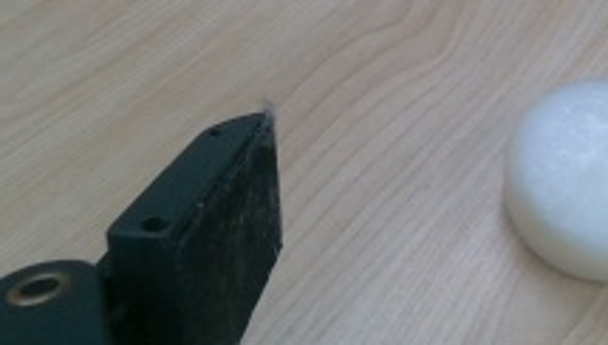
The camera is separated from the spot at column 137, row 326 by eight centimetres.
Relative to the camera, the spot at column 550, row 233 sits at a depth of eighteen centimetres.
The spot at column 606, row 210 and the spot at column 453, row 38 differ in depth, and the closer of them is the spot at column 606, row 210.
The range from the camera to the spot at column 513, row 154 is nineteen centimetres.
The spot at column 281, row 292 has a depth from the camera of twenty-three centimetres.
